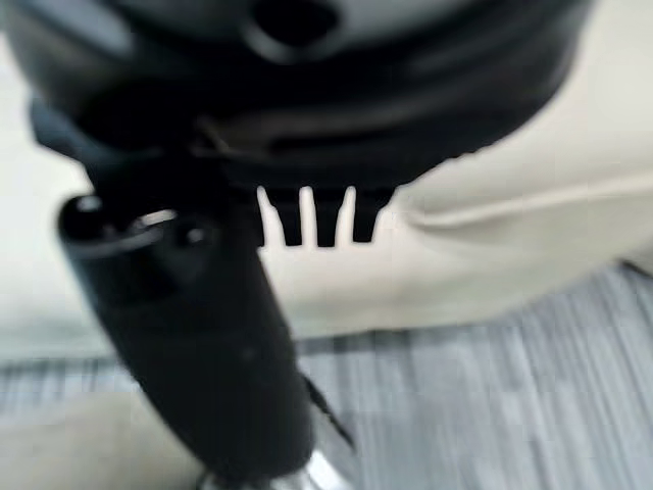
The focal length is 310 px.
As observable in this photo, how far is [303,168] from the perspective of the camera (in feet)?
0.205

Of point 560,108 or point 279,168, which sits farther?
point 560,108

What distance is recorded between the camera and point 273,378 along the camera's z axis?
0.300ft

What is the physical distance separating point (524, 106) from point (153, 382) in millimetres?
104

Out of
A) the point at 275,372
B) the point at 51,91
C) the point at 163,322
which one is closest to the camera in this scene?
the point at 51,91

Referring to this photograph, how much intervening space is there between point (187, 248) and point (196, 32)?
1.53 inches

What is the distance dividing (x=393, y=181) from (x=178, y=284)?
0.053 meters

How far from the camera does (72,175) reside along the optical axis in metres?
0.254

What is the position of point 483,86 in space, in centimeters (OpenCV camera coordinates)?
(2.6, -2.8, 5.0)

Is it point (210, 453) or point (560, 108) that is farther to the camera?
point (560, 108)

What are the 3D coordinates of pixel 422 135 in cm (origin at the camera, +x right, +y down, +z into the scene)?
(1.8, -2.2, 5.7)

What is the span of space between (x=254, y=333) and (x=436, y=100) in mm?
67

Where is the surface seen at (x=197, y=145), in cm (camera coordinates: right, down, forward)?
(-2.4, -2.0, 5.7)

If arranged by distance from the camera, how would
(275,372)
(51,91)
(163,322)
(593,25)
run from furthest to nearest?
(593,25), (275,372), (163,322), (51,91)

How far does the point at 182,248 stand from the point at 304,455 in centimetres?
9.3

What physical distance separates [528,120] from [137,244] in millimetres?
81

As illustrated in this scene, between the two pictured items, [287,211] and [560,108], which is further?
[560,108]

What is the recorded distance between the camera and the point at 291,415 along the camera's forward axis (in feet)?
0.338

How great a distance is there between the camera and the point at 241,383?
0.086 meters

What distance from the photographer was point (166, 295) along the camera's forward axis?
0.223ft

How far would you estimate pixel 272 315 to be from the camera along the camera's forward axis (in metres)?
0.087

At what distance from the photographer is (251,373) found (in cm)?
8.6

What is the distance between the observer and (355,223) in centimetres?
11.5
